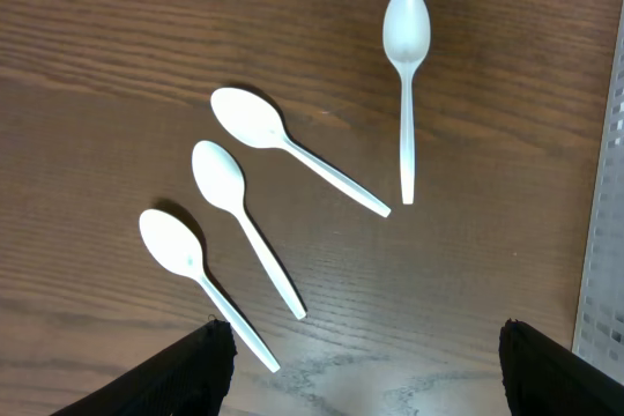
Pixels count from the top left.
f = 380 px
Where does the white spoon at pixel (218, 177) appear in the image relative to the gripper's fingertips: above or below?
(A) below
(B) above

(B) above

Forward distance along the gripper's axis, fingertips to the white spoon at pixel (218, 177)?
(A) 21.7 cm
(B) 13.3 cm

(A) 21.7 cm

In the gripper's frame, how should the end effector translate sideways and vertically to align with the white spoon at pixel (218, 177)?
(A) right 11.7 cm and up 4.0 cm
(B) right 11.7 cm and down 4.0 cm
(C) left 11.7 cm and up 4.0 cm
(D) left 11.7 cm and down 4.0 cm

(D) left 11.7 cm and down 4.0 cm

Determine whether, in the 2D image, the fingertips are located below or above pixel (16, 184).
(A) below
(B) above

(A) below

